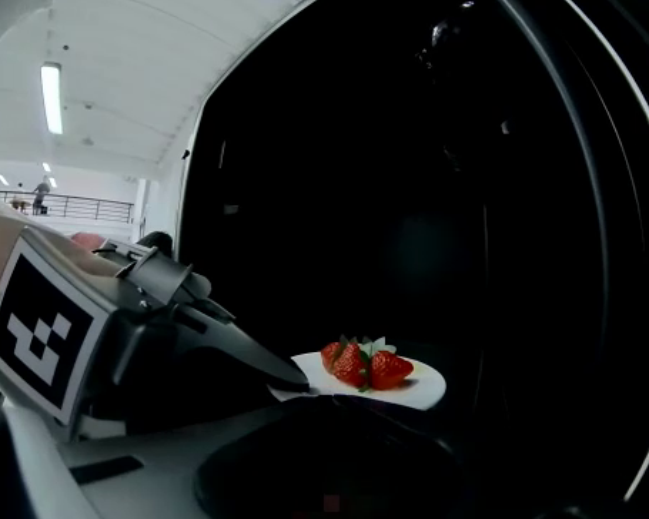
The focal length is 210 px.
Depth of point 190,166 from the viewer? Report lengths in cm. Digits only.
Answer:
21.1
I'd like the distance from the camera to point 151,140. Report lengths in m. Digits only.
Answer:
2.592
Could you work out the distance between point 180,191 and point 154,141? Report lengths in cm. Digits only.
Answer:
383.5
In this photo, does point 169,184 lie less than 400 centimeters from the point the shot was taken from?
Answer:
Yes
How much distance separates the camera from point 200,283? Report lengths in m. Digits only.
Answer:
0.142
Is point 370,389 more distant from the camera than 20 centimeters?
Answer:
No
